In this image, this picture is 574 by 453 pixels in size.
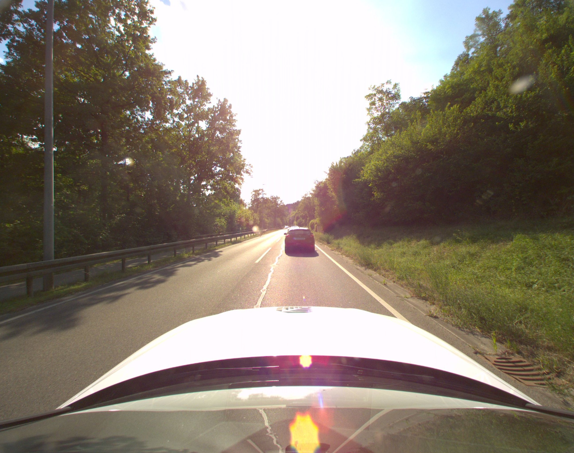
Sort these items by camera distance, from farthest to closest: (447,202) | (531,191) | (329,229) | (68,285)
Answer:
(329,229) → (447,202) → (531,191) → (68,285)

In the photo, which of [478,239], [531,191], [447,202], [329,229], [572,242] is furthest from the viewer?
[329,229]

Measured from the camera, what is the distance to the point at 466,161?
28.4ft

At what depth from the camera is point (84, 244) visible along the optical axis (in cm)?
979

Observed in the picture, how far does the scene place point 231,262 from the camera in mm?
9314

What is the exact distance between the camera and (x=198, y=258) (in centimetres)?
1045

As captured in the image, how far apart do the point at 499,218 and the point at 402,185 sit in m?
4.36

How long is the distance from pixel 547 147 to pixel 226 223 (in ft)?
91.0

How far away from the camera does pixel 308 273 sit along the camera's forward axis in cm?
688

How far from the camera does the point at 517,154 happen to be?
7354mm

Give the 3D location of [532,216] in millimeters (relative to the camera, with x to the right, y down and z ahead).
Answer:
(8306, -297, 7401)

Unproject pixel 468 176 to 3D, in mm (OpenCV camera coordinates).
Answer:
(7757, -2101, 9368)

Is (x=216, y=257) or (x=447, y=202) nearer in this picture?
(x=216, y=257)

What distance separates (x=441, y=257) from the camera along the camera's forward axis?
6645mm

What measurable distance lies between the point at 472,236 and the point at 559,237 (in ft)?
7.12

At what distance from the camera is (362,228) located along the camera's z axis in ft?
62.9

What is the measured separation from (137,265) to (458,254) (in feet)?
37.9

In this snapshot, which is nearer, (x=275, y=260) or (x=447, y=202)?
(x=275, y=260)

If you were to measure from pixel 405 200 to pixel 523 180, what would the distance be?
7.04 m

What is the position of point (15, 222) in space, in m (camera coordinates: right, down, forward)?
(-11.20, -0.12, 8.73)

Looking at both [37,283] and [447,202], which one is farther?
[447,202]

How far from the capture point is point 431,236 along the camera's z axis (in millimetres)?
9191

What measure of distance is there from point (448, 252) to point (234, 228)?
29563mm
